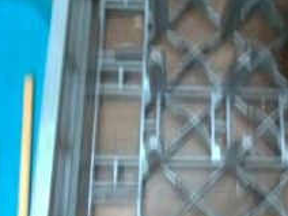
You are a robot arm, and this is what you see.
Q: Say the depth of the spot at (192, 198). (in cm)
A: Around 32.0 cm
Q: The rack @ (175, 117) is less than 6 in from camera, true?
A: No
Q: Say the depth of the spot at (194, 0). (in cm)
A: Around 35.4 cm
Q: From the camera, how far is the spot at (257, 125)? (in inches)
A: Around 12.8 in
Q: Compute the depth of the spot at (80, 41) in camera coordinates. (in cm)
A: Around 29.6 cm
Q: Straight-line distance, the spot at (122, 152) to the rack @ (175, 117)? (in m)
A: Around 0.047 m
